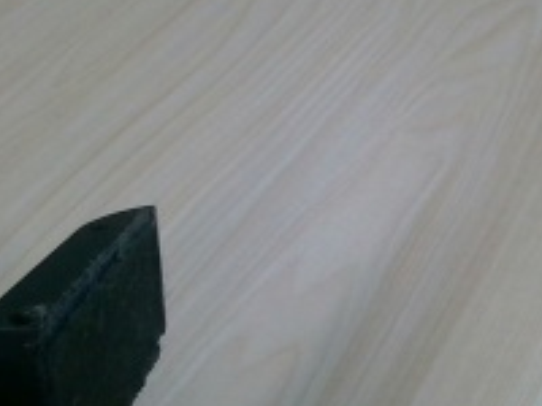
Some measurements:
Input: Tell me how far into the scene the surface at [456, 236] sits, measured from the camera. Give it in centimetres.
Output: 25.3 centimetres.
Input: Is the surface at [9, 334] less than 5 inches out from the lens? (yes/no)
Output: Yes.
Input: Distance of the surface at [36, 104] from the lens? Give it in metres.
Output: 0.313 metres.
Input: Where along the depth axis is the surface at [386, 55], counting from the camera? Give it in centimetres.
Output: 31.3 centimetres.
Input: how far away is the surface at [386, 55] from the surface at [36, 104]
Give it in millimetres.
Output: 183 millimetres.
